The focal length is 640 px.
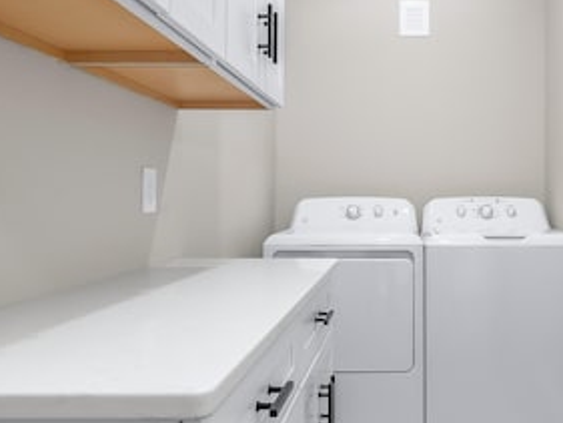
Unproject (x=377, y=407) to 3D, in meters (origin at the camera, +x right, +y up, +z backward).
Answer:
(0.38, -0.76, -2.47)

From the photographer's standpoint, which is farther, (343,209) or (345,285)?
(343,209)

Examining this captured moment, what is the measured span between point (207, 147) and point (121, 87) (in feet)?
2.08

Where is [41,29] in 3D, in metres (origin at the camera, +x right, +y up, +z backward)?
(-0.40, 0.32, -1.22)

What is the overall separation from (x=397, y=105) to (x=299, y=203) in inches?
26.5

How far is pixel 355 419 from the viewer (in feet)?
8.17

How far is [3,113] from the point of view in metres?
1.23

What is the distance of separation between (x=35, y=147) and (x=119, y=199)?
36 centimetres

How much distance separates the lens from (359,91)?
3119 mm

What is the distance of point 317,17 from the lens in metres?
3.15

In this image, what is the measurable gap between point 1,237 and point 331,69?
7.16 ft

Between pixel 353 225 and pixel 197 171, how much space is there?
969 millimetres

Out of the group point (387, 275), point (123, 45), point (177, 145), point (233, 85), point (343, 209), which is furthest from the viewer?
point (343, 209)

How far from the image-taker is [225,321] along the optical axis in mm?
1009

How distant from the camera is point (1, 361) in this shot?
32.0 inches

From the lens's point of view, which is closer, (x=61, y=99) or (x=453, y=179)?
(x=61, y=99)

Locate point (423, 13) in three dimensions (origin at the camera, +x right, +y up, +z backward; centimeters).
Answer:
(70, 97, -307)

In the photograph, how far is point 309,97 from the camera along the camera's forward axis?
3170 mm

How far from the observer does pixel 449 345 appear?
7.92ft

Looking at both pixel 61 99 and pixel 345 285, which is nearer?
pixel 61 99

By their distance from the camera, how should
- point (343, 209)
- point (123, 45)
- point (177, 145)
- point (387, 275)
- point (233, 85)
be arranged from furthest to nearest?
point (343, 209) → point (387, 275) → point (177, 145) → point (233, 85) → point (123, 45)

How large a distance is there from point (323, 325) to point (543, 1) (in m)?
2.23

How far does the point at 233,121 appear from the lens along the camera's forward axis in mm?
2543
